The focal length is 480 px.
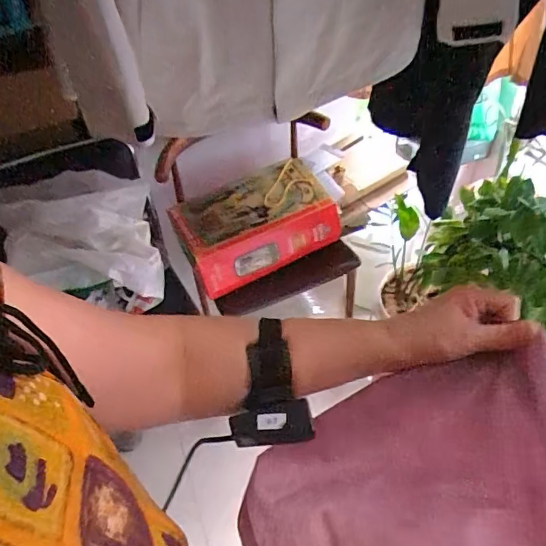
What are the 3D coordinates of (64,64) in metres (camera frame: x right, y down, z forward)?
(-0.256, -0.256, 0.587)

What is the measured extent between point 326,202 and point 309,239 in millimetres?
132

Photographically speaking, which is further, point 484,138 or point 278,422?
point 484,138

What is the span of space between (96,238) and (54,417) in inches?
40.95

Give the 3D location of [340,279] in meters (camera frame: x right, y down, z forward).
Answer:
(0.208, 0.022, 1.489)

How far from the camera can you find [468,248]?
115.5 cm

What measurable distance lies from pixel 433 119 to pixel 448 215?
15.65 inches

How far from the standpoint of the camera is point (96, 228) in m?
1.142

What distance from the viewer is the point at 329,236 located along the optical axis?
1391 mm

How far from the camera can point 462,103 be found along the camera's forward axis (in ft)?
3.036

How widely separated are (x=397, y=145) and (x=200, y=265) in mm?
1016

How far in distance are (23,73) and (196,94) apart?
2.960 ft

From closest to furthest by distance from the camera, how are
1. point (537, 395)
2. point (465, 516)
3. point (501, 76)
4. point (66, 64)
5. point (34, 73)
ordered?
point (465, 516) → point (537, 395) → point (66, 64) → point (34, 73) → point (501, 76)

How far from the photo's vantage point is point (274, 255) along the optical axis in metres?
1.334

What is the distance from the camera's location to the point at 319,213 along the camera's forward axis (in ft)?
4.424

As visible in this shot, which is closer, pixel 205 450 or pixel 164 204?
pixel 205 450

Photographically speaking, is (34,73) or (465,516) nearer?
(465,516)

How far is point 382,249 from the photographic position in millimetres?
1521

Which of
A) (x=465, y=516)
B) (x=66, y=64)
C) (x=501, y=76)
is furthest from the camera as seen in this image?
(x=501, y=76)

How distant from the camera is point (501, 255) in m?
1.102

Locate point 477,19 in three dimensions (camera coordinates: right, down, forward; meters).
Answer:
(0.291, -0.361, 0.697)

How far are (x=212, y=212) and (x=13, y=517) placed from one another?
128.2 cm

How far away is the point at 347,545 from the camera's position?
14.58 inches
